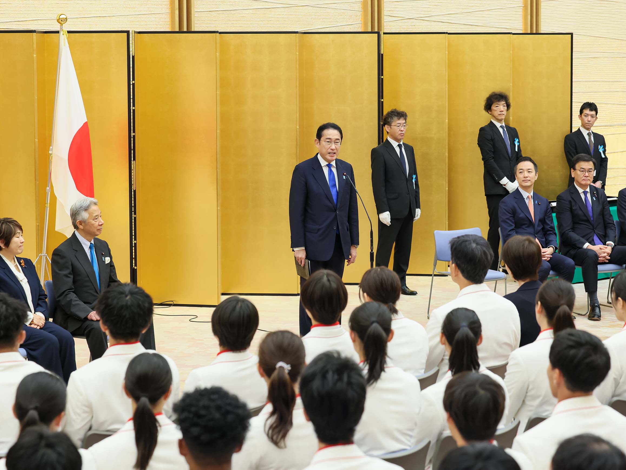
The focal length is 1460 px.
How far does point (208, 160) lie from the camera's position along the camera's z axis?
1265 centimetres

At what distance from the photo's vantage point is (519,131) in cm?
1521

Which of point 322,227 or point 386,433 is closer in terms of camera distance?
point 386,433

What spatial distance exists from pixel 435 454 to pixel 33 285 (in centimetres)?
440

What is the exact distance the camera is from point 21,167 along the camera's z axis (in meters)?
12.2

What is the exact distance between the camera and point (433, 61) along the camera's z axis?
1452cm

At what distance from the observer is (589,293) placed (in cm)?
1182

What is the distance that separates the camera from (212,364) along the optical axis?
521 centimetres

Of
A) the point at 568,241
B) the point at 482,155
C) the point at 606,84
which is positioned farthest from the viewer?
the point at 606,84

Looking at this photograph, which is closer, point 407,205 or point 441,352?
point 441,352

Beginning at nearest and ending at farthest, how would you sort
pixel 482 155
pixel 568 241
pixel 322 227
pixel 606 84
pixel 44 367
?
pixel 44 367, pixel 322 227, pixel 568 241, pixel 482 155, pixel 606 84

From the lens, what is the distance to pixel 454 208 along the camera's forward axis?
50.2ft

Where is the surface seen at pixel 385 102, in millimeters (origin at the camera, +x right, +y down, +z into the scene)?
(733, -1339, 14769)

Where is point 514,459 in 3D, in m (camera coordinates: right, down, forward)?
(0.38, 0.42, 2.75)

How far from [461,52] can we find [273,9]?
197 centimetres

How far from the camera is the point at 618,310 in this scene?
19.4ft

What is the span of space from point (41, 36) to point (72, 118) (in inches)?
60.1

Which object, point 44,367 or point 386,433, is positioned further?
point 44,367

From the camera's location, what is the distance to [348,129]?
1404 centimetres

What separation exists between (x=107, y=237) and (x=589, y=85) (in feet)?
22.5

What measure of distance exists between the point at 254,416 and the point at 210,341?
214 inches

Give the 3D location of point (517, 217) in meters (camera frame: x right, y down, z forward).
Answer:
(1.67, -0.15, 11.94)

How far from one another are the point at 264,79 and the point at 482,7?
371cm
